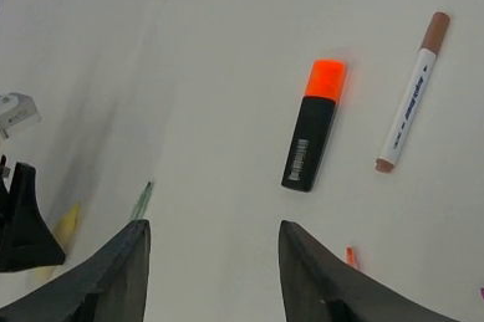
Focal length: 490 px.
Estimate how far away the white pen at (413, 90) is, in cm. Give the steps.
Physical size ≈ 12.3 cm
Edge pixels: (382, 172), (444, 13)
Apparent size = √((444 − 382)² + (172 − 13)²) = 171 px
Distance from the camera = focal length × physical size ÷ apparent size = 490 × 12.3 ÷ 171 = 35.2 cm
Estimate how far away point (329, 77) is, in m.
0.376
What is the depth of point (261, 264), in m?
0.374
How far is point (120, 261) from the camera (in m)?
0.108
